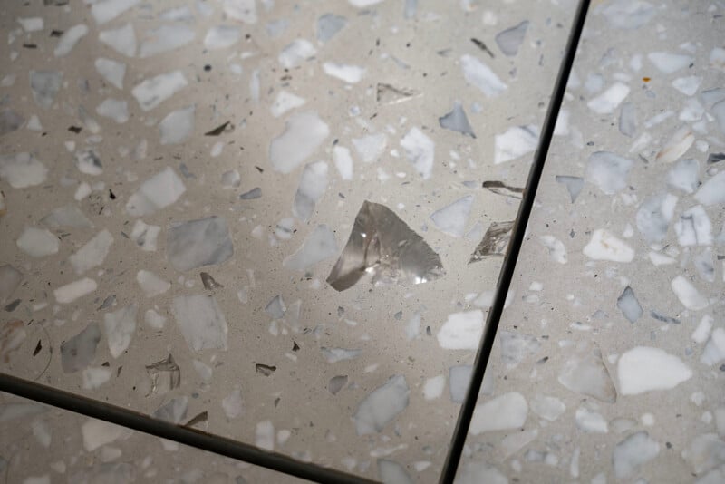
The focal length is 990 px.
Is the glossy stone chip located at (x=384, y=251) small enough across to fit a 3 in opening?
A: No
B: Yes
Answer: B
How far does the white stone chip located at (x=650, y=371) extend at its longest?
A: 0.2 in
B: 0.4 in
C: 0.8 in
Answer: C
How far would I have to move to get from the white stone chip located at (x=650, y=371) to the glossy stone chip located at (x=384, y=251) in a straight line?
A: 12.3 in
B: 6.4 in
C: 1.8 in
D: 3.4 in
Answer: D
